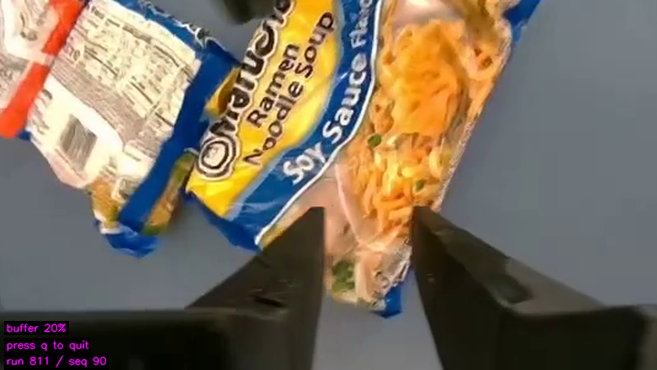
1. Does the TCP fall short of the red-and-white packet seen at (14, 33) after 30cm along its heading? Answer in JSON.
{"value": false}
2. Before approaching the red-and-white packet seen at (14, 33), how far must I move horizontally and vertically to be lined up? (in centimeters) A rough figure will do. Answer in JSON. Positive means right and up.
{"right_cm": -21, "up_cm": 4}
